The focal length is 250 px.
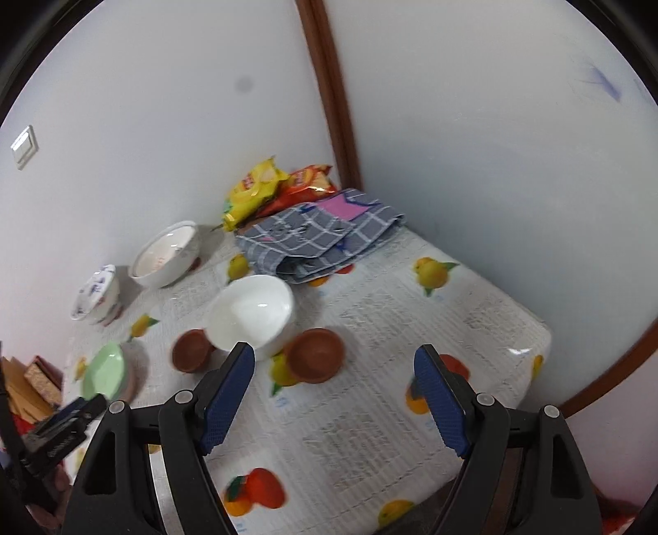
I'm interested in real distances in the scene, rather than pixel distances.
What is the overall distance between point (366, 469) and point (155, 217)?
0.679m

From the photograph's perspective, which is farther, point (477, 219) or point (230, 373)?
point (477, 219)

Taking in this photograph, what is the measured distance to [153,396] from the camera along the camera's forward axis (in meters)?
0.293

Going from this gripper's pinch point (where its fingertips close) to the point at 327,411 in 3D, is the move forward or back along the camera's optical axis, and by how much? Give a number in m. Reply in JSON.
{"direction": "forward", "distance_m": 0.129}

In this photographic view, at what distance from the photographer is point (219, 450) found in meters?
0.234

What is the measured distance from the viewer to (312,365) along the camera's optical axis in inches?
11.58

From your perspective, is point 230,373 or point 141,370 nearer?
point 230,373

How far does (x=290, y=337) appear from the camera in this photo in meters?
0.306

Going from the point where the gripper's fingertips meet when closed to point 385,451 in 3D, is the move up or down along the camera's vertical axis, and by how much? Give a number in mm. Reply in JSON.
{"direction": "down", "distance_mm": 139}

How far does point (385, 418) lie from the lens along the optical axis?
241 millimetres

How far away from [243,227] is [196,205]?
0.163 metres

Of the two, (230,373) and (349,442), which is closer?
(230,373)

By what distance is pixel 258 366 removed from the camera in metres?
0.313

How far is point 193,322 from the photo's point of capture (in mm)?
389

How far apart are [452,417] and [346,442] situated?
0.206 metres

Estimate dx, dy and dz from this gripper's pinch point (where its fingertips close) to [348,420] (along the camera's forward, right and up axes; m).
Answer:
(0.118, 0.014, -0.115)

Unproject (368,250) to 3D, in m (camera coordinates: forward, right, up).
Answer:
(0.417, 0.056, 0.050)

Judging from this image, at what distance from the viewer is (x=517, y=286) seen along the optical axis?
0.410 meters

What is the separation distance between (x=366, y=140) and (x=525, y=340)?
0.588 m

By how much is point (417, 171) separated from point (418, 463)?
0.541 m

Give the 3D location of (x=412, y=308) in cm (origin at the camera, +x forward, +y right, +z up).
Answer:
(33.5, 10.7, -3.8)

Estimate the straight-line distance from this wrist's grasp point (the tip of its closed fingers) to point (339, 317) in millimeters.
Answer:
220

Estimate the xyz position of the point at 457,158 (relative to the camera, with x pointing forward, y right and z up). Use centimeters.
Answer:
(39.8, 23.2, 23.0)

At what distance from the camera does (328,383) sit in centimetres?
28.2

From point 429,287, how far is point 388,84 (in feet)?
1.423

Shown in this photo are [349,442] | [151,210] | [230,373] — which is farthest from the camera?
[151,210]

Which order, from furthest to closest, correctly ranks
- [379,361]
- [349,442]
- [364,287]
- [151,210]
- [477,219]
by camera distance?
[151,210] > [477,219] > [364,287] > [379,361] > [349,442]
